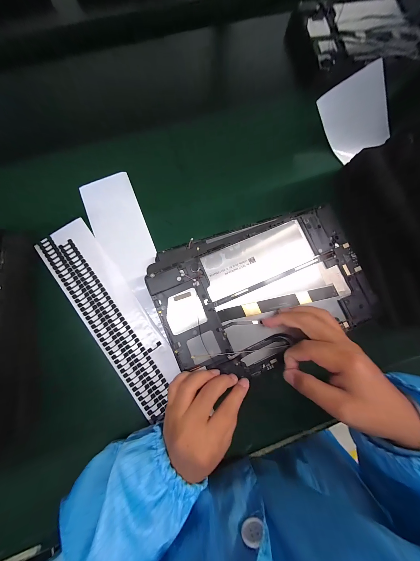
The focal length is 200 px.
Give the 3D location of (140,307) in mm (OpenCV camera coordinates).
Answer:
(-95, 37, 271)

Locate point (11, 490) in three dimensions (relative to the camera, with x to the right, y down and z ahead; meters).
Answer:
(-0.232, 0.245, 0.232)

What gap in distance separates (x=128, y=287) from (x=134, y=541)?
23.7 centimetres

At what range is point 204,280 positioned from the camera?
9.00 inches

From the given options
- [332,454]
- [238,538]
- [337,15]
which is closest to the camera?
[238,538]

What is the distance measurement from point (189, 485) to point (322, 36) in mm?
663

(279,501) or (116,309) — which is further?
(116,309)

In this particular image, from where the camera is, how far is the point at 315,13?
34.9 cm

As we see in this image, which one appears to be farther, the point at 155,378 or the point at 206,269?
the point at 155,378

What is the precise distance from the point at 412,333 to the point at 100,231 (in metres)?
0.43

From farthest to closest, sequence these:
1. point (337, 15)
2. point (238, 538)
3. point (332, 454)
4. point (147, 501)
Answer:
point (337, 15) > point (332, 454) > point (147, 501) > point (238, 538)

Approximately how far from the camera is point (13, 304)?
232 mm

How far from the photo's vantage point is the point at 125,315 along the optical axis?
26.9 centimetres

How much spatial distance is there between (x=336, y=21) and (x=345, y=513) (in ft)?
2.21

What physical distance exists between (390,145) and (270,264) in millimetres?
178

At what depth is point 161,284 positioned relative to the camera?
225 millimetres

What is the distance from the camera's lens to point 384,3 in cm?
35.3

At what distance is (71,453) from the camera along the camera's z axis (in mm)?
277

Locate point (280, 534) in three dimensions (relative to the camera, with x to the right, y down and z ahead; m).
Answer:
(0.055, 0.198, 0.155)

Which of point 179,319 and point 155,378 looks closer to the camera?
point 179,319

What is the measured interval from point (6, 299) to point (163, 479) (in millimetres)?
251

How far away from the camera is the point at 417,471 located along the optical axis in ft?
0.49

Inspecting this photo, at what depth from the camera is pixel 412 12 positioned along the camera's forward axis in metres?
0.35
